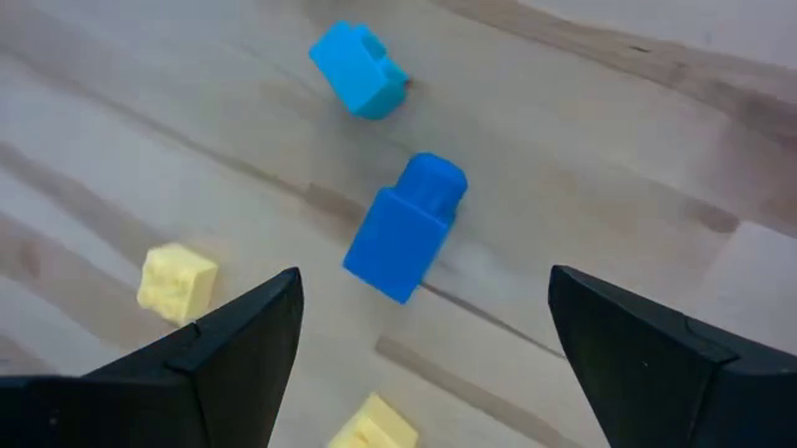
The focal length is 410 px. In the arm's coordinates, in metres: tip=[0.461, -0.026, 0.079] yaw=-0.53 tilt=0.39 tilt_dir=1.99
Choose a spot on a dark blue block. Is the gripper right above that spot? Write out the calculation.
Dark blue block: pixel (404, 227)
Going straight down, the gripper lands at: (475, 239)
Offset right in the picture ≈ -0.024 m
Offset up in the picture ≈ 0.009 m
Picture right, in the arm's axes = (cos(yaw), sin(yaw)) = (cos(-0.53), sin(-0.53)) = (0.863, -0.506)
Picture up, in the arm's axes = (-sin(yaw), cos(yaw)) = (0.506, 0.863)
Move = offset right * picture right + offset up * picture up = -0.024 * (0.863, -0.506) + 0.009 * (0.506, 0.863) = (-0.016, 0.020) m
Goal = tip + move = (0.461, -0.026) + (-0.016, 0.020) = (0.445, -0.006) m
Length of the move = sqrt((-0.016)^2 + 0.020^2) = 0.026 m
Lined up (within 0.02 m)? 0.026 >= 0.02, so no
